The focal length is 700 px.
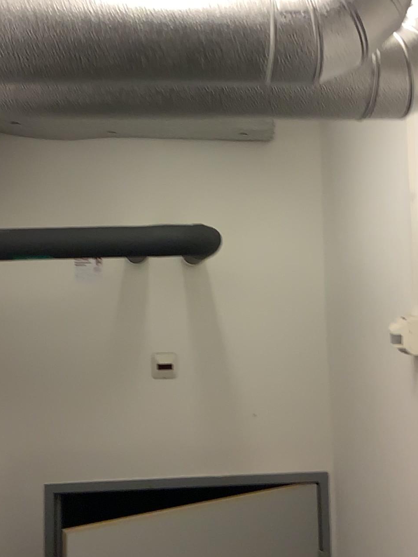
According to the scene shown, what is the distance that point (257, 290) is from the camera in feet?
8.42

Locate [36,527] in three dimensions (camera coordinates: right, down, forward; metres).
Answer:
(-0.59, 0.85, 2.46)

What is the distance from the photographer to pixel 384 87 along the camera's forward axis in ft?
3.62

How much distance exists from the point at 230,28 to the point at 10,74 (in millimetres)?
315

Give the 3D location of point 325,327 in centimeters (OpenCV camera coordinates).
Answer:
(42, 17, 252)

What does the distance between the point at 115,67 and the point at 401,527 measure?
1.40 metres

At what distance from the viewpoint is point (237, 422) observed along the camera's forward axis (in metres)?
2.55

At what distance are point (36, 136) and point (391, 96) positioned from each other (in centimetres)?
159

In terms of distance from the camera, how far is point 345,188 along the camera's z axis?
2238 millimetres

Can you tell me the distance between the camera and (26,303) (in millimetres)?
2443

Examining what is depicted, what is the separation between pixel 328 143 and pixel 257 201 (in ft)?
1.15

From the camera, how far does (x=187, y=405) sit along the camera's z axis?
2527 millimetres

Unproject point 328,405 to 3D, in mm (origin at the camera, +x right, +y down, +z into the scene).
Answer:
(425, 448, 2527)

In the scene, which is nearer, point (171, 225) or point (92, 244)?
point (92, 244)

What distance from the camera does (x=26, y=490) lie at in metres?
2.45

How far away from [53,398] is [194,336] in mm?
537

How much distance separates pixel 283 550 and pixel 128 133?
155 cm

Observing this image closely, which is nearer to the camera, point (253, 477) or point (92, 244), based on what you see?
point (92, 244)

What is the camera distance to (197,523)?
7.64 feet

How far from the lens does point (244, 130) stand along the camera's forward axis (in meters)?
2.53
